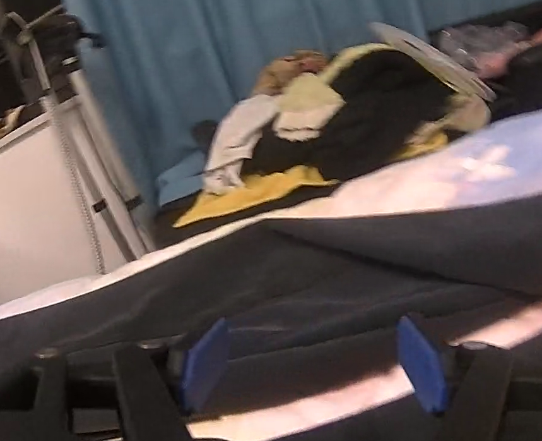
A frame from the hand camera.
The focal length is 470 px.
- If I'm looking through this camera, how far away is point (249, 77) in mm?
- Point (249, 77) sits about 1450 mm away.
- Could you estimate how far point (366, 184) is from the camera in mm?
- Approximately 518 mm.
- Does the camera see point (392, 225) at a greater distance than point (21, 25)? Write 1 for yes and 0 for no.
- 0
